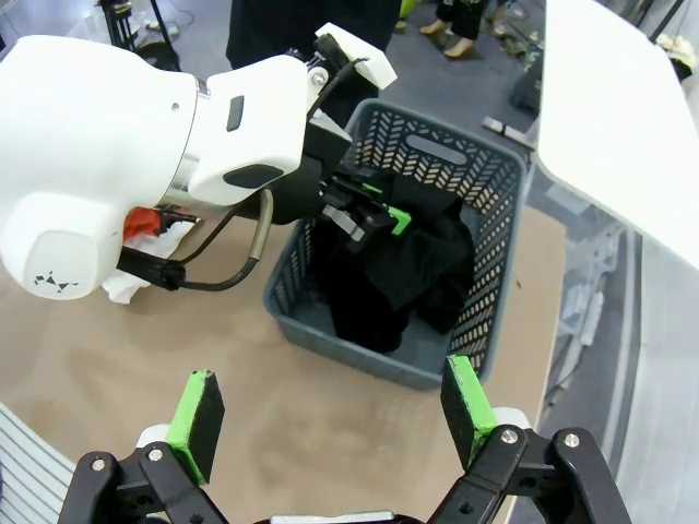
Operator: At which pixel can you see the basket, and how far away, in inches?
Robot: (x=437, y=152), 20 inches
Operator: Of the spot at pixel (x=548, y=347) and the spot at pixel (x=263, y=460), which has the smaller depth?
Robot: The spot at pixel (x=263, y=460) sits closer.
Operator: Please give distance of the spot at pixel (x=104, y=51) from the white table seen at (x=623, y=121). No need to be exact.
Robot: roughly 40 inches
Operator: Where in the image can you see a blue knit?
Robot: This photo doesn't show any blue knit.
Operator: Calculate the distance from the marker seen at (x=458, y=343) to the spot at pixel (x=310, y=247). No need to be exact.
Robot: I can't tell, because I don't see any marker.
